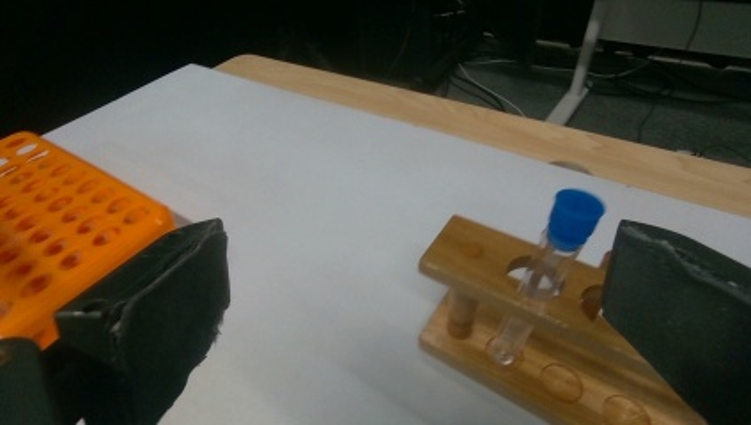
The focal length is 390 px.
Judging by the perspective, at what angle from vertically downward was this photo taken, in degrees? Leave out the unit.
46
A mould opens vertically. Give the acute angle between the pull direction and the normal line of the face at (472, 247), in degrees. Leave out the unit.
1
